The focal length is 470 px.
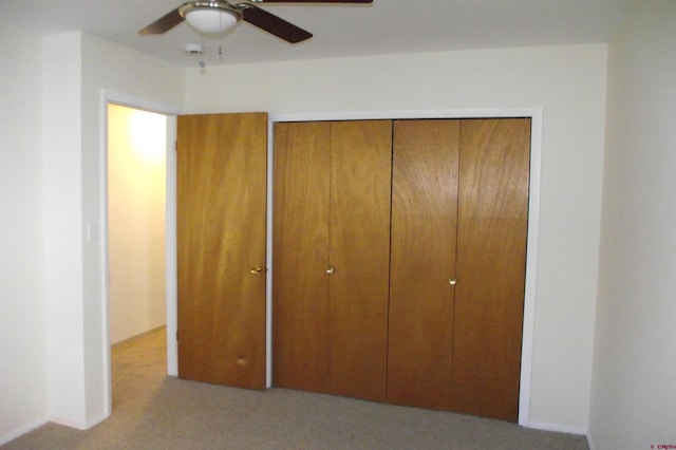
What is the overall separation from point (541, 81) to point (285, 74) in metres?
1.75

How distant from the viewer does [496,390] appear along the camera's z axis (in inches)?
124

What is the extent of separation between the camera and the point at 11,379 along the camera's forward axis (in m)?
2.81

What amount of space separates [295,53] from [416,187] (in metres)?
1.25

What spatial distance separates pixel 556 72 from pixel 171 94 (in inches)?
106

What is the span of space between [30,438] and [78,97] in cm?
206

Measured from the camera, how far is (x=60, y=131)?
9.48ft

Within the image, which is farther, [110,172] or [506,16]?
[110,172]

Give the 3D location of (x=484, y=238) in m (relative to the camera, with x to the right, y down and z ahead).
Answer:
(0.97, 0.09, 3.12)

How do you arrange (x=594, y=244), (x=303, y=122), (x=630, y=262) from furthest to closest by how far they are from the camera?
(x=303, y=122), (x=594, y=244), (x=630, y=262)

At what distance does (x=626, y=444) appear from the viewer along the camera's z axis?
2.08m

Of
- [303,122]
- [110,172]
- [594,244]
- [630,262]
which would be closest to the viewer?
[630,262]

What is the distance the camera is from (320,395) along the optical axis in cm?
349

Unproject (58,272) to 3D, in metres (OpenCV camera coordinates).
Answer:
(-1.76, 0.30, 2.96)

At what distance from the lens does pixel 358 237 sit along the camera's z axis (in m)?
3.35

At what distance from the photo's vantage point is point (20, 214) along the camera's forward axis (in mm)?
2830

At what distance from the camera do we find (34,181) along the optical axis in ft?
9.50

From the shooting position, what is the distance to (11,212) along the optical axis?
278cm

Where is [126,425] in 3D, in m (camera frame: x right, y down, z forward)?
(-1.35, 1.27, 3.00)

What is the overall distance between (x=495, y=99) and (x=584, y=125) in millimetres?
553

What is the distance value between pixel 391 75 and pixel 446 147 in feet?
2.04

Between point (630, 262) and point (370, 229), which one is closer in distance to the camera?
point (630, 262)

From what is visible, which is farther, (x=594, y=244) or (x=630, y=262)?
(x=594, y=244)
